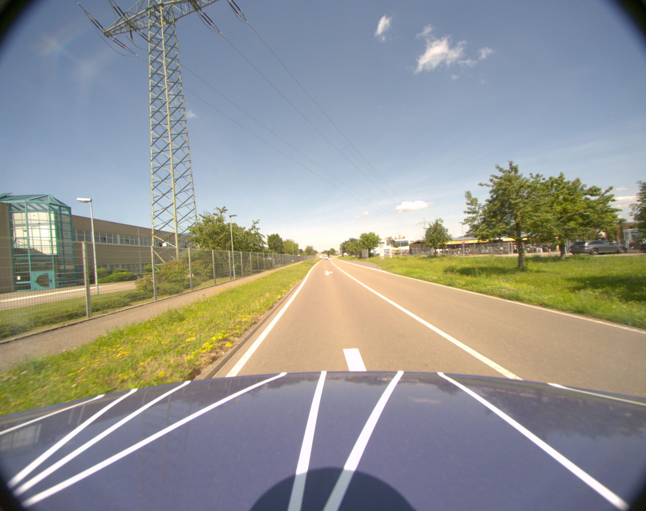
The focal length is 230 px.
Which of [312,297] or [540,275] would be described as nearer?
[312,297]

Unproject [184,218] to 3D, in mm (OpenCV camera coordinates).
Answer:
(-14421, -4038, 23311)

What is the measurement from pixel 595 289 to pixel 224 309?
1281 centimetres

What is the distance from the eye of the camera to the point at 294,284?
41.1 ft

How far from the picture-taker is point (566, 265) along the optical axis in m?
14.4

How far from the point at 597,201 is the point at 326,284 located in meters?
19.4

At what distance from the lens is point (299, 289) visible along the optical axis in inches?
454

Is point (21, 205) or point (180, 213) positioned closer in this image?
point (180, 213)

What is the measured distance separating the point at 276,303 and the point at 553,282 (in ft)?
37.9

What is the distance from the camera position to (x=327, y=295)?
9627 mm

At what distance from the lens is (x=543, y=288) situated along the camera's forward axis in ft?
30.5

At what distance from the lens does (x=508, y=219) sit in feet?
38.0

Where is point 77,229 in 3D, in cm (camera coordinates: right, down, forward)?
(-3683, -416, 3381)

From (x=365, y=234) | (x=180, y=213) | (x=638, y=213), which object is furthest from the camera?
(x=365, y=234)

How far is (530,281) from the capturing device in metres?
10.3

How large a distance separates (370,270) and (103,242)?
146 feet

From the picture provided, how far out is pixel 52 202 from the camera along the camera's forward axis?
28.1 meters

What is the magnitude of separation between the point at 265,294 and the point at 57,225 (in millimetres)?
41149

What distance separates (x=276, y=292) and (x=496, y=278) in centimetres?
1140

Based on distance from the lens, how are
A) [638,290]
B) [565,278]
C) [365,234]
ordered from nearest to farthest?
1. [638,290]
2. [565,278]
3. [365,234]

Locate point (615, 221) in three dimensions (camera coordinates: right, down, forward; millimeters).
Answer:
(17833, -2225, 13908)

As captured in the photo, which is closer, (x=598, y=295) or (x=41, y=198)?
(x=598, y=295)

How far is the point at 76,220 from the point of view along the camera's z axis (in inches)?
1330
